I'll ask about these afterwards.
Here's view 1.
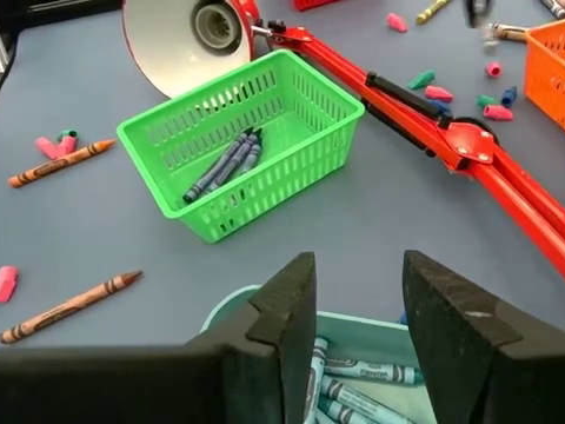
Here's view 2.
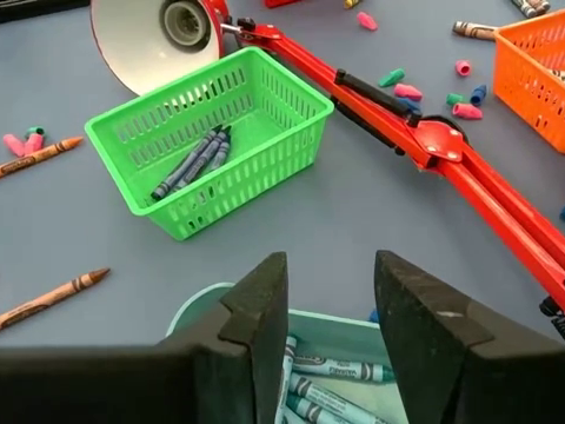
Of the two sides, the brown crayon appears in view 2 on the left.
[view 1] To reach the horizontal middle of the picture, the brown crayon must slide right.
